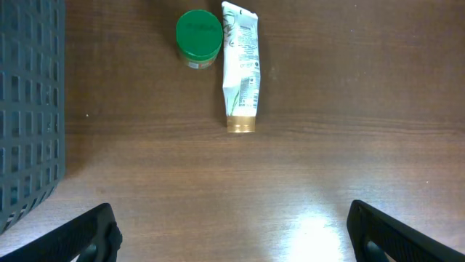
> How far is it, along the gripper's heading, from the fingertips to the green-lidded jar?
28.7 centimeters
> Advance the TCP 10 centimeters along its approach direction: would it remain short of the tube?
Yes
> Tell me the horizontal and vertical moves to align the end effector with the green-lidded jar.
4.7 centimeters left; 5.6 centimeters up
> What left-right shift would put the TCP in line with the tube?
1.4 centimeters right
